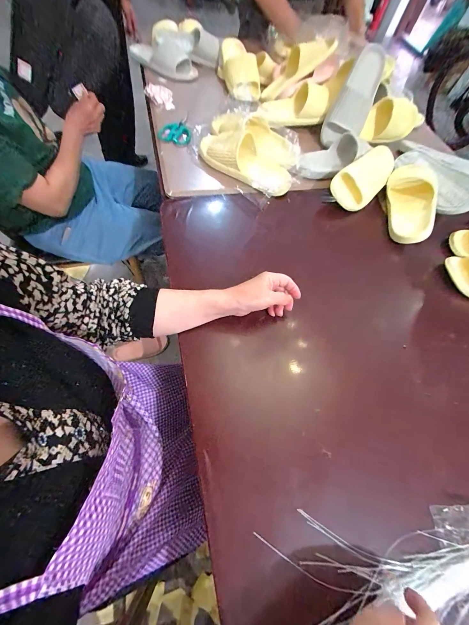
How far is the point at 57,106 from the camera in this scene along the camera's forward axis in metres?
0.71

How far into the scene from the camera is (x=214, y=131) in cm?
69.7

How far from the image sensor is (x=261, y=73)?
0.90 m

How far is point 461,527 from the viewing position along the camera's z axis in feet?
1.14

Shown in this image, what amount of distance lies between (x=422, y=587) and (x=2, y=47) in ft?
4.33

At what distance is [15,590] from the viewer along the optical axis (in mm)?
153

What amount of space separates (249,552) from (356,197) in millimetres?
710

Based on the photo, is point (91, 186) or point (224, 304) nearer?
point (224, 304)

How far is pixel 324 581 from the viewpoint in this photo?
0.31m

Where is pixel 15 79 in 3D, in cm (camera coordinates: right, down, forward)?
(-57.8, -61.4, 66.9)

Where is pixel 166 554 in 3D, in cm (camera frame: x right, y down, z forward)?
(-12.1, 43.2, 45.3)

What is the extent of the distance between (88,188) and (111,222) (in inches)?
5.09

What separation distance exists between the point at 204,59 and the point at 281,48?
412mm

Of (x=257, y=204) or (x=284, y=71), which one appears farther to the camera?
(x=284, y=71)

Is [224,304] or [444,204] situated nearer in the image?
[224,304]

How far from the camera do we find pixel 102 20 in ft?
4.00

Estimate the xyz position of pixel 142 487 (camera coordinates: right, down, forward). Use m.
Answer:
(-0.158, 0.300, 0.434)

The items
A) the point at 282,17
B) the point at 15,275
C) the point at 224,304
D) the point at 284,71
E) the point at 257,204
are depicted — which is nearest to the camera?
the point at 15,275

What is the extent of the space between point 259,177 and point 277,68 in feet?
1.79

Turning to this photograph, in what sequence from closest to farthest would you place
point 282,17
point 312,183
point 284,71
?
1. point 312,183
2. point 284,71
3. point 282,17

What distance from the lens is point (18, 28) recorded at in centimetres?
61.8

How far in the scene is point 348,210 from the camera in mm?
654

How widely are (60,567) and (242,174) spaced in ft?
2.34
